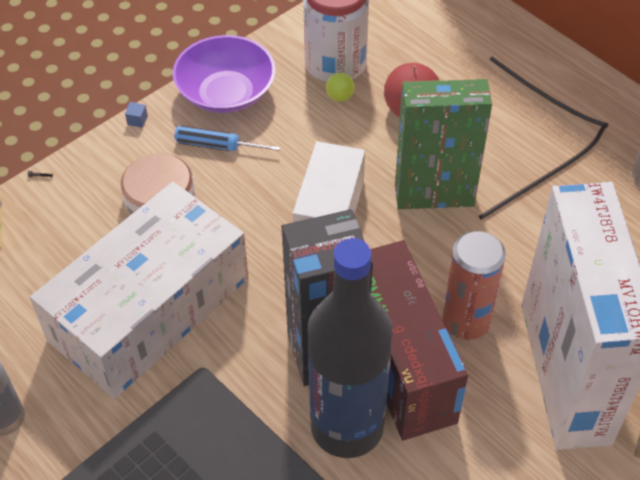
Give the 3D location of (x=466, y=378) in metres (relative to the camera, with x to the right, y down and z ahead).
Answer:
(0.141, 0.133, 1.036)

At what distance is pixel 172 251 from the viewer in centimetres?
113.9

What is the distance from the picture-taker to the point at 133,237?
1151 millimetres

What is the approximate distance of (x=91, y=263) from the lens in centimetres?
113.1

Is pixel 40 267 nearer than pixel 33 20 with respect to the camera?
Yes

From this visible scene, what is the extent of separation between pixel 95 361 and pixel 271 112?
0.440 meters

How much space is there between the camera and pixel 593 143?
133.5cm

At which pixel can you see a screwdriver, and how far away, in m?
(211, 139), 1.325 m

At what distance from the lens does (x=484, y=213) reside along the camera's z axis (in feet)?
4.166

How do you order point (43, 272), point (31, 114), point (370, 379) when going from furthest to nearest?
point (31, 114)
point (43, 272)
point (370, 379)

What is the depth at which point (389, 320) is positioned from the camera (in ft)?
3.157

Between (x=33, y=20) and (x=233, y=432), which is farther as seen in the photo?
(x=33, y=20)

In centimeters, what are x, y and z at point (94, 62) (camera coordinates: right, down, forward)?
(-47.9, -37.7, 229.3)

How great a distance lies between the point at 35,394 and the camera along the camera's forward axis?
113.6 cm

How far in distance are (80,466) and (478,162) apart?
0.541 metres

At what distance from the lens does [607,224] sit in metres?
1.004

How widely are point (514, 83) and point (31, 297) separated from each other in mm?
679

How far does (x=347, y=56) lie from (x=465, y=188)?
0.246 metres
